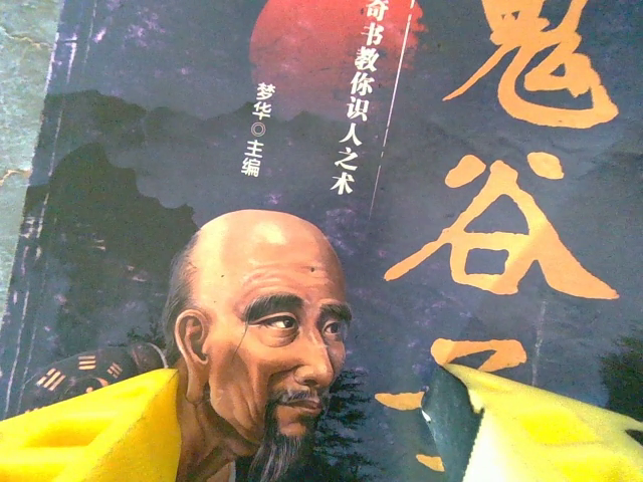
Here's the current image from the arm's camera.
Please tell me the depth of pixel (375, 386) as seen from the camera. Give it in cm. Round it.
Its depth is about 8 cm.
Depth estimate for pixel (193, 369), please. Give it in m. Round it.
0.08 m.
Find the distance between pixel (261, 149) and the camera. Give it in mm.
Its depth is about 86 mm.
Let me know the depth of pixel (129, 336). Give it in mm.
87 mm from the camera.
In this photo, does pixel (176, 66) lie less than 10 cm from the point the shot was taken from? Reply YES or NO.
YES.
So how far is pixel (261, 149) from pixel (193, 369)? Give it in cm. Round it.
Approximately 5 cm.
